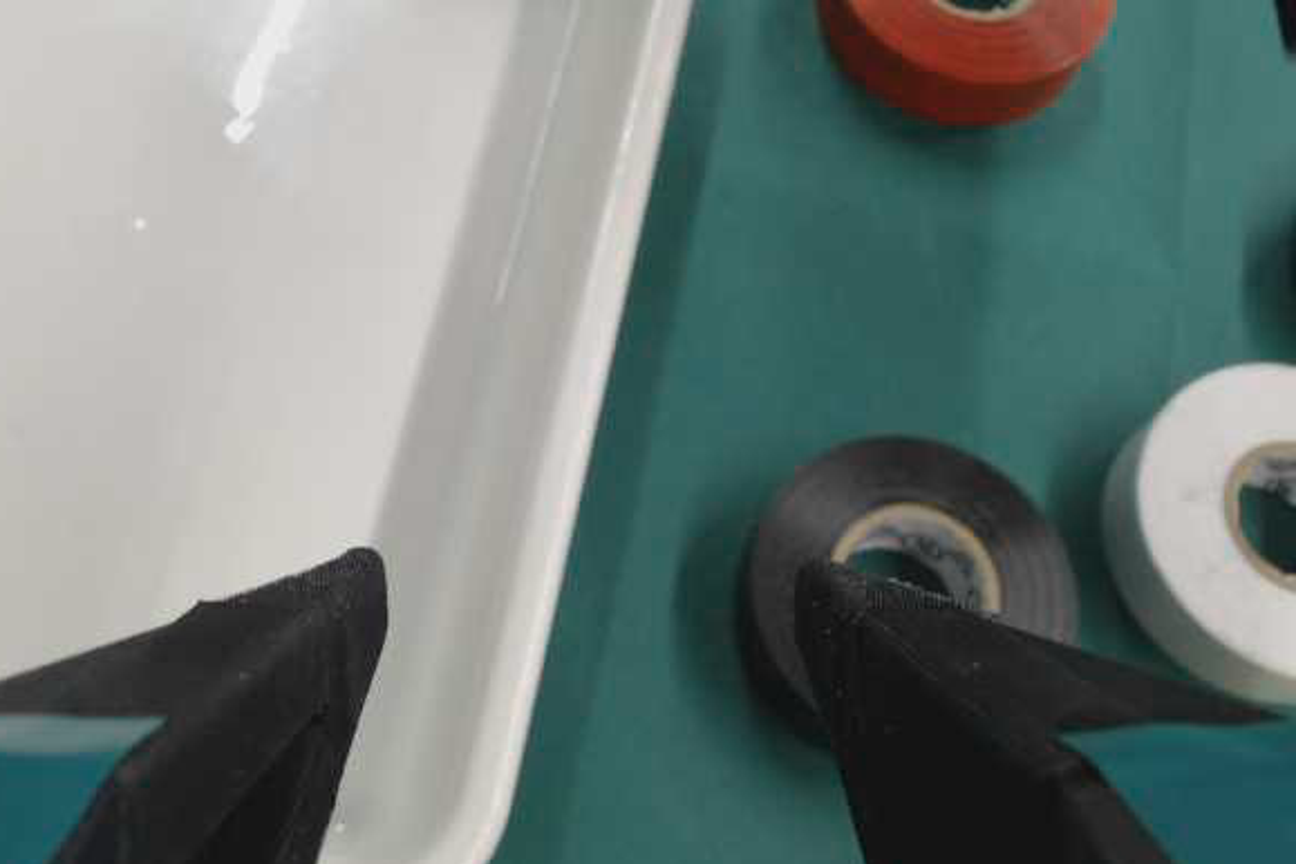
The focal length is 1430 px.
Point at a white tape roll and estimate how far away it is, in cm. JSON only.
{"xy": [1214, 603], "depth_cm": 29.6}
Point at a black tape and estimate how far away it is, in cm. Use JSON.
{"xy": [865, 475], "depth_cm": 30.1}
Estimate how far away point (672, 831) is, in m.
0.287
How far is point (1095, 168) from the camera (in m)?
0.358
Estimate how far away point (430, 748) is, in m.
0.277
